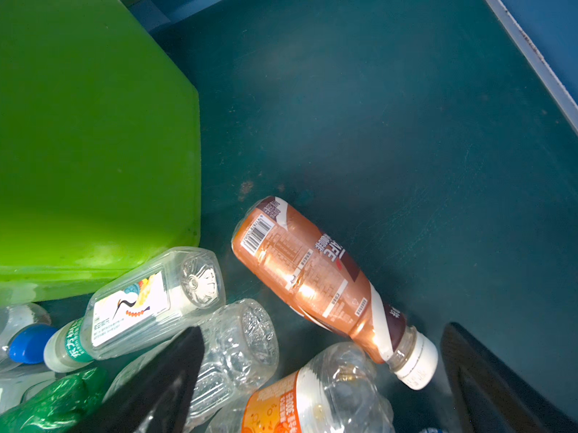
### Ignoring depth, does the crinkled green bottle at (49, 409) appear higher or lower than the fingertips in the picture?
In the picture, the crinkled green bottle at (49, 409) appears lower than the fingertips.

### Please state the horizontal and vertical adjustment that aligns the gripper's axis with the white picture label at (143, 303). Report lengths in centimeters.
In the tool frame, pointing the fingers straight at the white picture label at (143, 303) calls for a shift of 12.8 centimeters left and 6.3 centimeters down.

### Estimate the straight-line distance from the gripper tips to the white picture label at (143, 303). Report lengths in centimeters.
The white picture label at (143, 303) is located 15.9 centimeters from the end effector's fingertips.

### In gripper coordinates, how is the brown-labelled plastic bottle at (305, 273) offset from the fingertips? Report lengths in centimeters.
The hand-frame displacement from the fingertips to the brown-labelled plastic bottle at (305, 273) is 0.4 centimeters left, 3.0 centimeters down and 6.6 centimeters forward.

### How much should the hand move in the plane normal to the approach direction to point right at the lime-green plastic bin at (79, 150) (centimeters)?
Aligning the claw with the lime-green plastic bin at (79, 150) in the gripper's own frame takes 14.6 centimeters left and 4.4 centimeters up.

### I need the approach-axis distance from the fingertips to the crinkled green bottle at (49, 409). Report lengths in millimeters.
The crinkled green bottle at (49, 409) lies ahead of the gripper tips, along the gripper axis, by 42 millimeters.

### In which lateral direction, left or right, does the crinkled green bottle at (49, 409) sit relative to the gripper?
For alignment with the crinkled green bottle at (49, 409), the direction of travel is left.

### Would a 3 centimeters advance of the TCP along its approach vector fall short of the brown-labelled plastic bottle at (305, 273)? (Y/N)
Y

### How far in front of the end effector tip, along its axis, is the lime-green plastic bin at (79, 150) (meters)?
The fingertips would draw level with the lime-green plastic bin at (79, 150) after a forward move of 0.089 meters.

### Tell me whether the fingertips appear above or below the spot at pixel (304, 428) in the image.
In the image, the fingertips are above the spot at pixel (304, 428).

